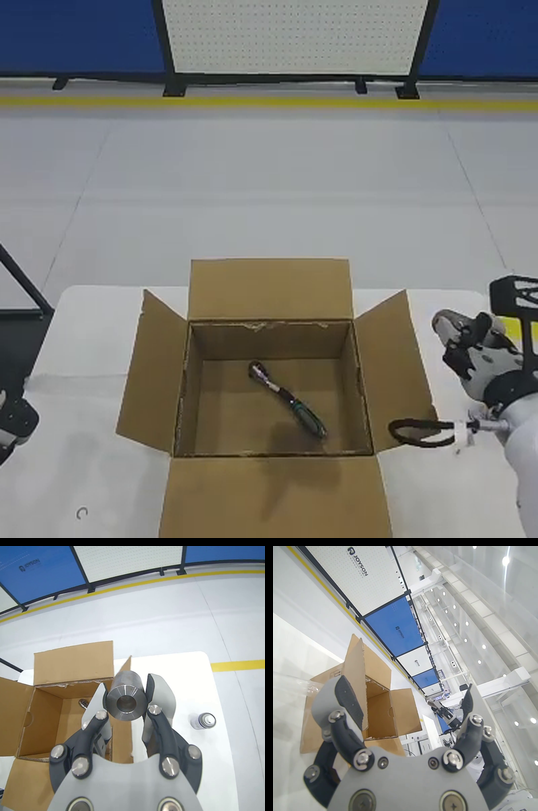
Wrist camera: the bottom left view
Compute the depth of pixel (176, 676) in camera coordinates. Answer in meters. 0.489
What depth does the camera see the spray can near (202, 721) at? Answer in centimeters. 33.6
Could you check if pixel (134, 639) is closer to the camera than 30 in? No
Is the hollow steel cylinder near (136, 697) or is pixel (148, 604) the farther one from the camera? pixel (148, 604)
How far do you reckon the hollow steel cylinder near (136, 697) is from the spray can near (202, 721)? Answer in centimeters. 32.5
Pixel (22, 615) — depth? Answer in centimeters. 227.3
